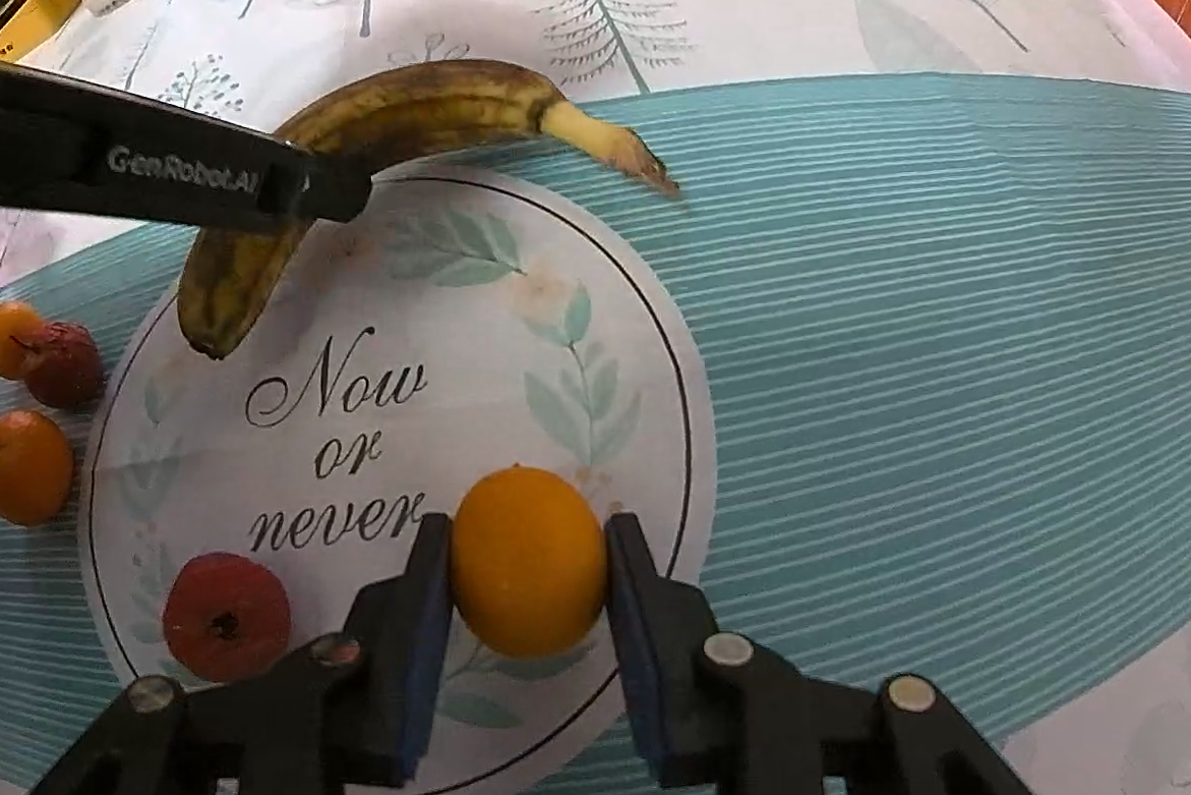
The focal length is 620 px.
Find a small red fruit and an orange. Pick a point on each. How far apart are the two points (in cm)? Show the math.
Small red fruit: pixel (59, 354), depth ≈ 17.4 cm
Orange: pixel (528, 543), depth ≈ 10.6 cm
Gap in the image plane ≈ 16.9 cm
Depth gap = 17.4 - 10.6 = 6.8 cm
Distance = sqrt(gap in the image plane^2 + depth gap^2) = sqrt(16.9^2 + 6.8^2) = 18.2 cm
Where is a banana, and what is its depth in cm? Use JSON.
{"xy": [381, 120], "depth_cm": 17.4}
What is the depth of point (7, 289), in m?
0.23
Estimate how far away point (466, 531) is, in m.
0.11
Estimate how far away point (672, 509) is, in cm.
14.6
